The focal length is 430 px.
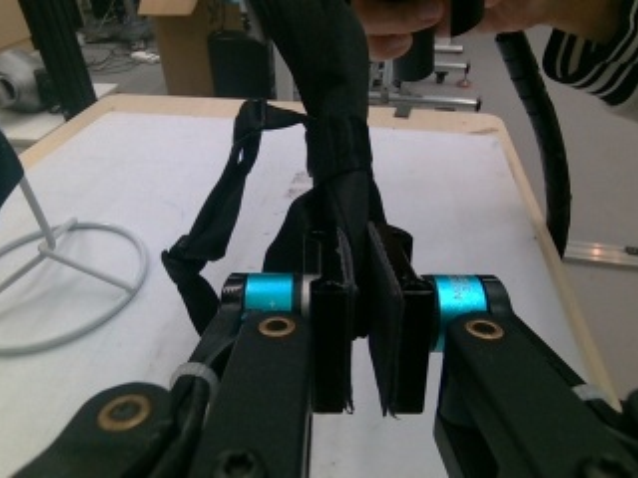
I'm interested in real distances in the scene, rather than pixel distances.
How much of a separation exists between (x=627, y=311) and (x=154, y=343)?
128.9 cm

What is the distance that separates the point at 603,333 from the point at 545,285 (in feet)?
3.236

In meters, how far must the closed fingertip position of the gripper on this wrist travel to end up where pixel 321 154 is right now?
0.032

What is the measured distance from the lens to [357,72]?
103 millimetres

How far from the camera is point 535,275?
328mm

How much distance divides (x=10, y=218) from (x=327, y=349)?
1.361 ft

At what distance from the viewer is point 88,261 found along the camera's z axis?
0.339 metres

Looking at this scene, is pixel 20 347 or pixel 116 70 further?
pixel 116 70

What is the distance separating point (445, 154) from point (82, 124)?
470 mm

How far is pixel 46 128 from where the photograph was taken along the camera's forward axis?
1.916m

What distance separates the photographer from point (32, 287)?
0.316m

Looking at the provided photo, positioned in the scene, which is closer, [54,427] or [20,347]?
[54,427]

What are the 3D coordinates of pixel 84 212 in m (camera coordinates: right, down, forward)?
(-0.215, -0.025, 0.391)

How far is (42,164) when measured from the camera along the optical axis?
46.0 cm

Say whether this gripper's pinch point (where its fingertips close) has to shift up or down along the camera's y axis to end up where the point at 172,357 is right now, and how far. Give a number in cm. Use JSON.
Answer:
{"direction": "down", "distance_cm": 6.7}

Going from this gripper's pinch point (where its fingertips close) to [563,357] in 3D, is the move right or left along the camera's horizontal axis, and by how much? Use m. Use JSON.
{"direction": "right", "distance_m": 0.145}

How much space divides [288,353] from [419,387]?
0.098 ft

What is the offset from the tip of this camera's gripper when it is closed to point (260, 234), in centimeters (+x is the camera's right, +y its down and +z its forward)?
(-5.7, -1.2, 25.3)

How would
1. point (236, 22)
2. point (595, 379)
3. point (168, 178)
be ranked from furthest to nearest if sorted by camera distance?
point (236, 22), point (168, 178), point (595, 379)

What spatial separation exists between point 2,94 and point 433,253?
231.1cm

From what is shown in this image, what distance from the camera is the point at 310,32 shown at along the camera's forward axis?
0.097m

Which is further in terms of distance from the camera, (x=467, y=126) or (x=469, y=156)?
(x=467, y=126)

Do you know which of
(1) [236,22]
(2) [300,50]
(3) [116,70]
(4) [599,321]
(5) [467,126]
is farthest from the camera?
(3) [116,70]

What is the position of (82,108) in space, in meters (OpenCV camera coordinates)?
(-0.702, -0.388, 1.267)

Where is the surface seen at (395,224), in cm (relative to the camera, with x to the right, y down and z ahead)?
(6.6, -1.3, 37.7)

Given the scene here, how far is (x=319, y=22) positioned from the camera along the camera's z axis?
98 mm

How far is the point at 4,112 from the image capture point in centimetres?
200.1
